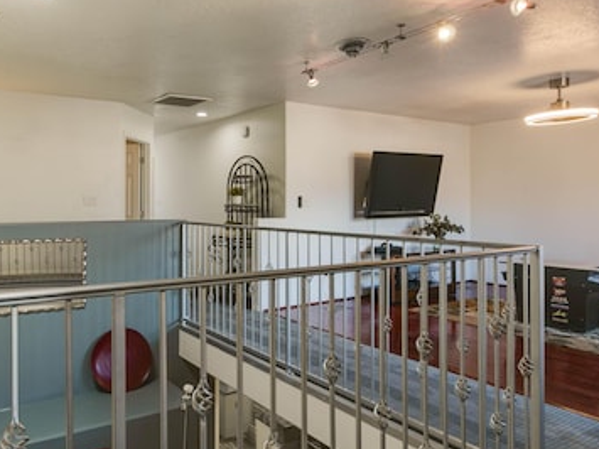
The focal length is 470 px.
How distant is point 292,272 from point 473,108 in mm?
5703

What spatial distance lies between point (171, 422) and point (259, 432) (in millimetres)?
2523

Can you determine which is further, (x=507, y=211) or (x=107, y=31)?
(x=507, y=211)

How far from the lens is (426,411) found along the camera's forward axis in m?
2.02

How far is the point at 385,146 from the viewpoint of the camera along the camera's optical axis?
678 cm

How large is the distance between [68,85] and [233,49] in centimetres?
202

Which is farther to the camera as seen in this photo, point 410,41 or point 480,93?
point 480,93

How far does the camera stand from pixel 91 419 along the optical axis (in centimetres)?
417

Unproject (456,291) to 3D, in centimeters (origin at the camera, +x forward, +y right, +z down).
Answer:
(695, 206, 89)

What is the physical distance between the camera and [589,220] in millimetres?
6906

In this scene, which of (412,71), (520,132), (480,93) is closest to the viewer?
(412,71)

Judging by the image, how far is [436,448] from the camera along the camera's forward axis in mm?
2638

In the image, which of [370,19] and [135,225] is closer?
[370,19]

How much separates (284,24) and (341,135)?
3153mm

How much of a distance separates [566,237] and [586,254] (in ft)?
1.02

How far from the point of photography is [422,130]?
7.30 m

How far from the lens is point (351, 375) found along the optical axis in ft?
11.2

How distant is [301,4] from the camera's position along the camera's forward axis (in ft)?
9.35

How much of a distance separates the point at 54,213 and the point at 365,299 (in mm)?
3916

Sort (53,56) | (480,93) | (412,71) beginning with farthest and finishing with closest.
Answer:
(480,93)
(412,71)
(53,56)

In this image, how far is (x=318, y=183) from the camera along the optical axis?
19.7ft

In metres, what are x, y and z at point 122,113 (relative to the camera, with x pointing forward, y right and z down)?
(5.42, -2.19, -1.36)

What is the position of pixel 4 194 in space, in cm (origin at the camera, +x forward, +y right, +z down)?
(454, -316, -31)
